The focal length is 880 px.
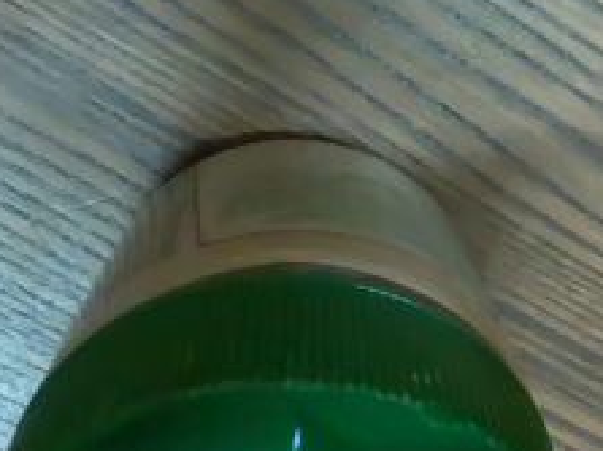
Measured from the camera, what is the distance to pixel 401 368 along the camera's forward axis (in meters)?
0.082

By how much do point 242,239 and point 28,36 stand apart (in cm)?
6.8

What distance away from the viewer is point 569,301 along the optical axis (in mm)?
167

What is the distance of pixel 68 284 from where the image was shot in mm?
166

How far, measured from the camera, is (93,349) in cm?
9.3

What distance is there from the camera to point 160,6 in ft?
0.487

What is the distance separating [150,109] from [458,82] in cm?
5.4

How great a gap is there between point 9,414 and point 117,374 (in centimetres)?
10.2

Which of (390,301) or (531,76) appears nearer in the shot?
(390,301)

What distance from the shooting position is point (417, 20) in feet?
0.488

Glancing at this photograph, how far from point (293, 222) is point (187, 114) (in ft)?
0.168

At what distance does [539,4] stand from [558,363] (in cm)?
7.1

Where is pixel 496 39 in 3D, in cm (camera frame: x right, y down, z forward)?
(3.4, -3.3, 15.0)

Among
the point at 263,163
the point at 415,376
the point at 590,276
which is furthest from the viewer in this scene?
the point at 590,276

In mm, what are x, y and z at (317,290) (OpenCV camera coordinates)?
(2, 7, 91)

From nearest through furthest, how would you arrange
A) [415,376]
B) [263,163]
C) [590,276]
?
[415,376]
[263,163]
[590,276]

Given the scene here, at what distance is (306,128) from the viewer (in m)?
0.156

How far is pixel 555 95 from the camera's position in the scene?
0.153 metres

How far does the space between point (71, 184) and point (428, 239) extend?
67 mm

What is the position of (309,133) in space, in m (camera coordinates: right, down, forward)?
(0.002, -0.016, 0.156)

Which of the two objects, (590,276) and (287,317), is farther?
(590,276)

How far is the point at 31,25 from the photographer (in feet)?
0.492

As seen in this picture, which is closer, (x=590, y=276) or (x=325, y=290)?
(x=325, y=290)
